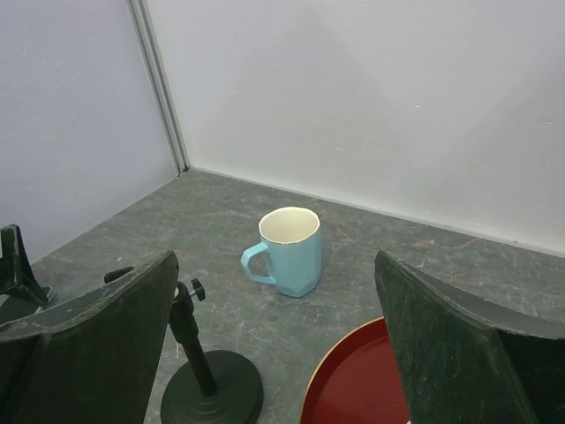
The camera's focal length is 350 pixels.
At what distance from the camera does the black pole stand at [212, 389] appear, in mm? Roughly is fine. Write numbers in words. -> three hundred sixty-seven millimetres
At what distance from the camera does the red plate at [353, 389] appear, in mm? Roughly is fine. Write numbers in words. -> three hundred seventy-five millimetres
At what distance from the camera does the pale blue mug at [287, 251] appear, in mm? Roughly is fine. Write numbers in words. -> four hundred thirty-five millimetres
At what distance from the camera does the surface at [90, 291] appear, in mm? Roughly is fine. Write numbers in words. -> five hundred fifty-nine millimetres
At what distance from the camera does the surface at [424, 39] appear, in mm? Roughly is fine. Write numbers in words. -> five hundred two millimetres
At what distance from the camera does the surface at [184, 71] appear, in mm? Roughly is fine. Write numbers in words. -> seven hundred ninety-six millimetres
